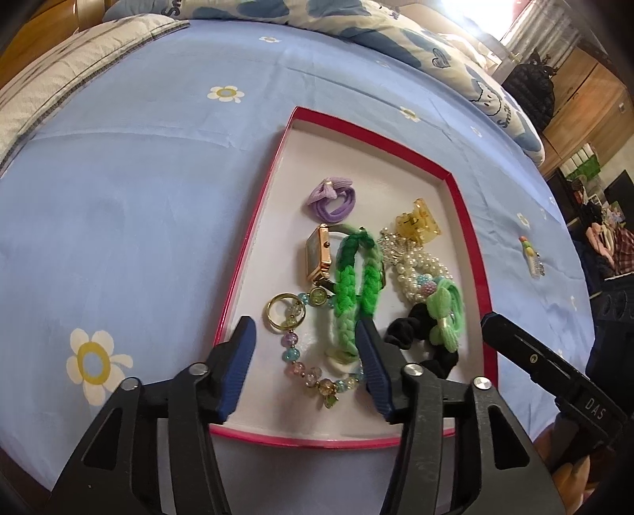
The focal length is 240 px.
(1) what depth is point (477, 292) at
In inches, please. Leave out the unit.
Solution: 7.6
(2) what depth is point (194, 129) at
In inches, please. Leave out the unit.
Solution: 7.8
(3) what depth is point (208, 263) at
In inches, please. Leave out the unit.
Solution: 5.8
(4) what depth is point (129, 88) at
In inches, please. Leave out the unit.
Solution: 8.1
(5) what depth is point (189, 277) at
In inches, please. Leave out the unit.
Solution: 5.5
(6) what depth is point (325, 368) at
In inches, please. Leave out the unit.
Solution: 5.5
